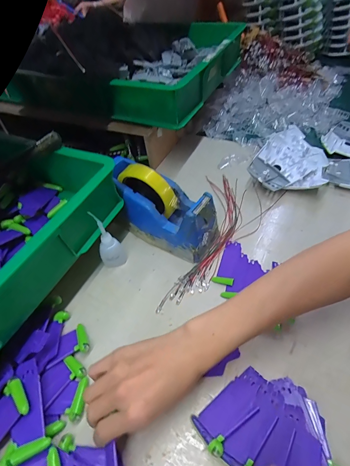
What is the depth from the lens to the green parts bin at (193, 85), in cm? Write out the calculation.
Opposite edges: (112, 118), (245, 23)
Real span across the line of sight ≈ 34.2 cm
Span in the image = √((245 - 112)² + (118 - 23)²) = 163 px
Focal length ≈ 280 px
Depth = focal length × real span / span in the image = 280 × 34.2 / 163 = 58.7 cm
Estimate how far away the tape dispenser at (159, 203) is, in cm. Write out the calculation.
Opposite edges: (116, 187), (218, 232)
Real span across the line of sight ≈ 17.4 cm
Span in the image = √((218 - 116)² + (232 - 187)²) = 111 px
Depth = focal length × real span / span in the image = 280 × 17.4 / 111 = 43.9 cm
